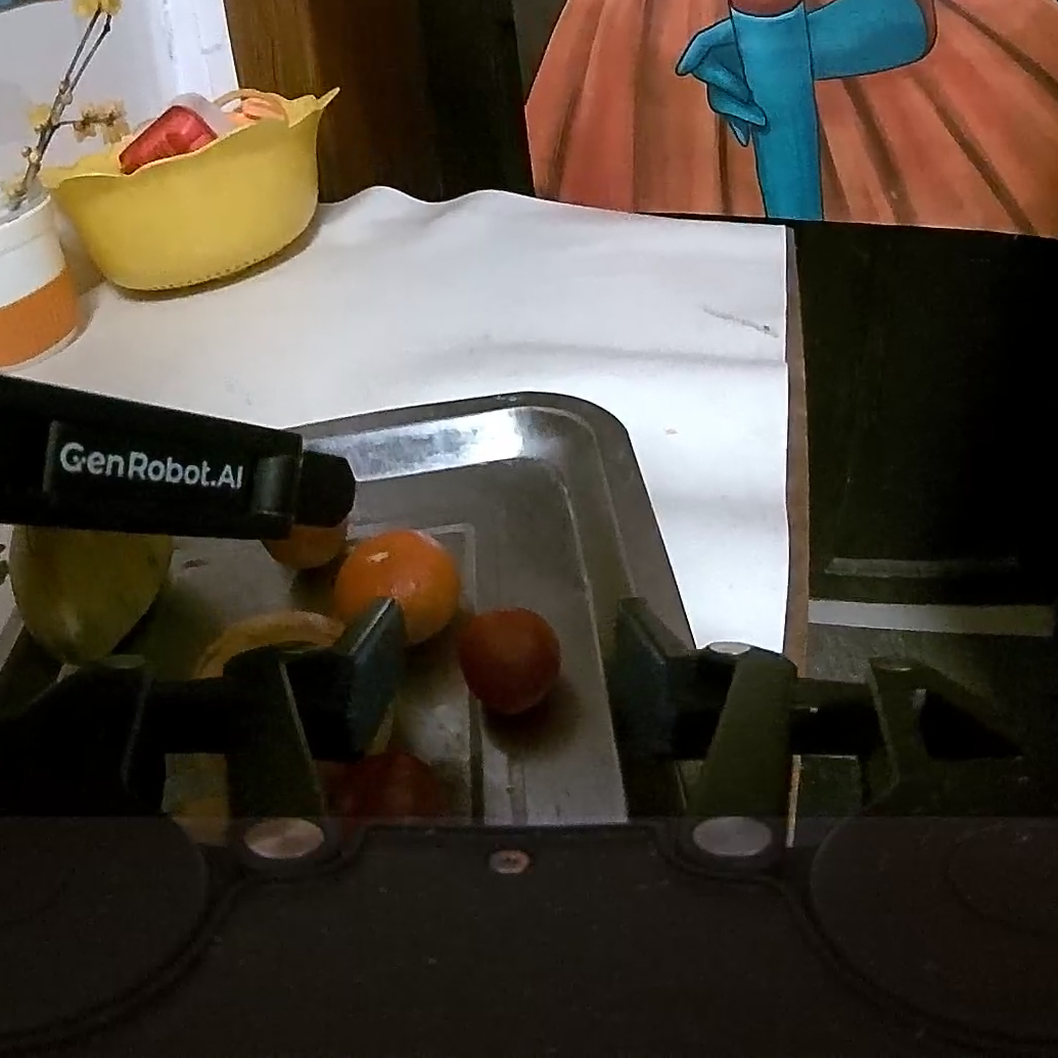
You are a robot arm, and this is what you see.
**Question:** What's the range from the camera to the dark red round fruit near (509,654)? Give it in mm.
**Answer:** 166

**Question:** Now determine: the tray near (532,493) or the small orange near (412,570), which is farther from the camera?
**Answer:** tray

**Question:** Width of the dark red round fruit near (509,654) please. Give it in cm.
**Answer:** 2.3

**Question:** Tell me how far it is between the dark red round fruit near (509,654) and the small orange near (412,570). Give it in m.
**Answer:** 0.037

